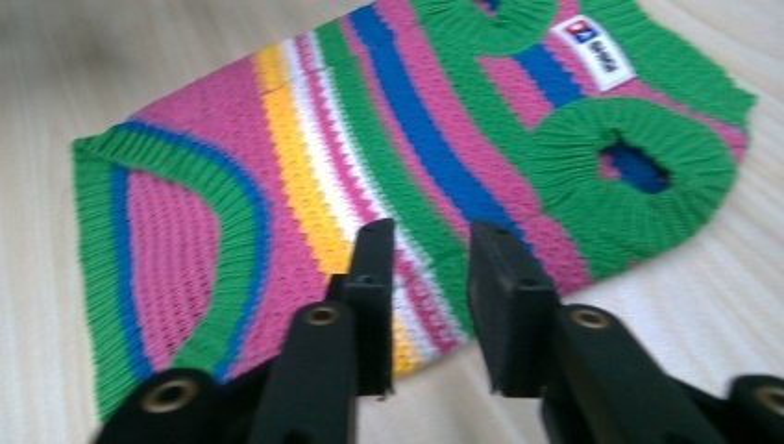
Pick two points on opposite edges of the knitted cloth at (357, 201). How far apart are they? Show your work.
Real size ~ 27.3 cm
Opposite edges: (90, 315), (701, 56)
Size in the image = sqrt((701 - 90)**2 + (315 - 56)**2) = 664 px
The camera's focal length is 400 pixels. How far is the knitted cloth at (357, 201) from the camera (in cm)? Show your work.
Distance from the camera = focal length * real size / size in the image = 400 * 27.3 / 664 = 16.4 cm
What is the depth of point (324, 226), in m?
0.16
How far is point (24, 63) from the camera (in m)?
0.24
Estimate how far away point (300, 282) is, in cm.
14.8
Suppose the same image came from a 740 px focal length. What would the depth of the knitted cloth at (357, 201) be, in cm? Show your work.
Distance from the camera = focal length * real size / size in the image = 740 * 27.3 / 664 = 30.4 cm
